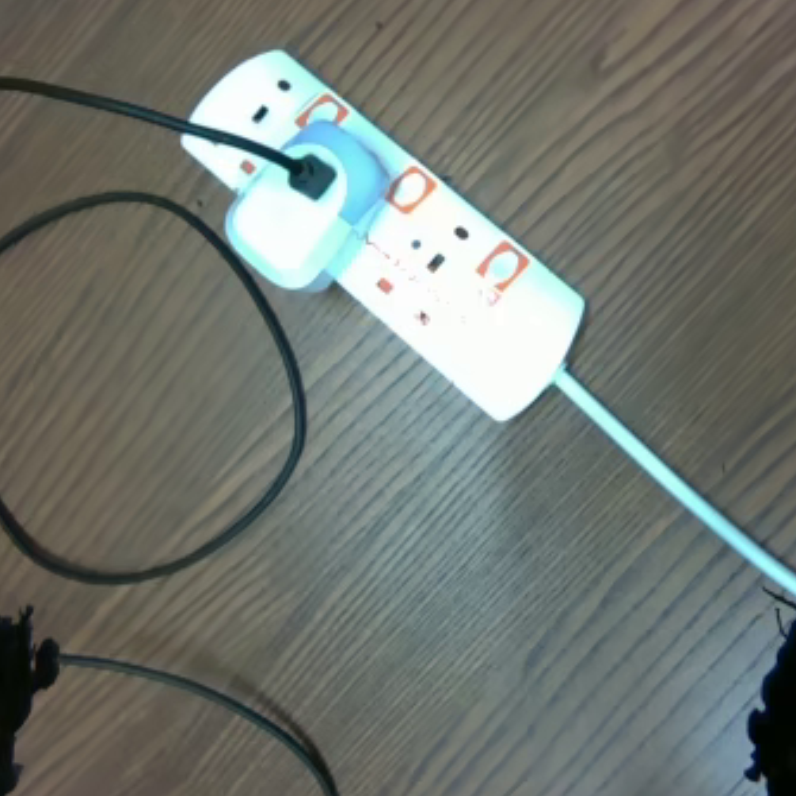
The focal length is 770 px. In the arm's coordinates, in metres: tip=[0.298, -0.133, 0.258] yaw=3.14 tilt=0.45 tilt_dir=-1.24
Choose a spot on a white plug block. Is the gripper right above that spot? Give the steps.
White plug block: pixel (469, 298)
Where the gripper would land: (498, 442)
Gap right in the picture ≈ -0.012 m
Gap up in the picture ≈ 0.065 m
Picture right, in the arm's axes = (cos(yaw), sin(yaw)) = (cos(3.14), sin(3.14)) = (-1.000, 0.002)
Picture up, in the arm's axes = (-sin(yaw), cos(yaw)) = (-0.002, -1.000)
Move = gap right · picture right + gap up · picture up = -0.012 · (-1.000, 0.002) + 0.065 · (-0.002, -1.000) = (0.012, -0.065) m
Target = tip + move = (0.298, -0.133) + (0.012, -0.065) = (0.310, -0.198) m
Distance to move = √(0.012² + (-0.065)²) = 0.066 m
Lined up (within 0.02 m)? 0.066 ≥ 0.02, so no
